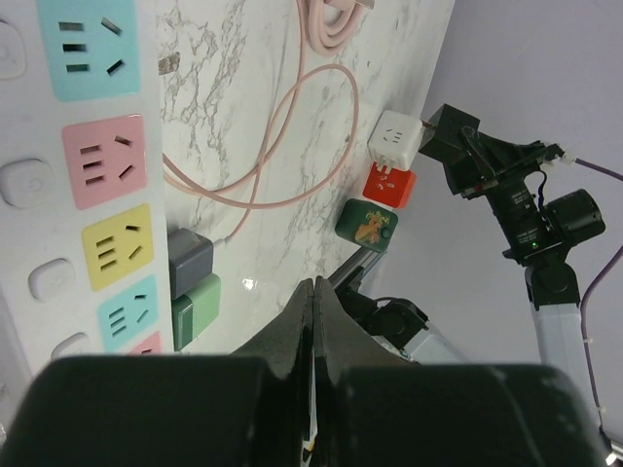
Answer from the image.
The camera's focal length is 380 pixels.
### Which wording, closer to or farther from, turns 'the green block seen at (x=366, y=224) is ___ the lens than the socket seen at (x=118, y=243)' into a correct statement?
Farther from.

### Suppose the frame were flipped horizontally; would the socket seen at (x=118, y=243) then be leftward of the green block seen at (x=366, y=224)?
No.

### Pushing the socket seen at (x=118, y=243) over toward the green block seen at (x=366, y=224): right or left, camera view?
Right.

### If a robot planned a grasp for the green block seen at (x=366, y=224) assuming it was the size of the socket seen at (x=118, y=243), would it overestimate or underestimate the object's width?
Underestimate.

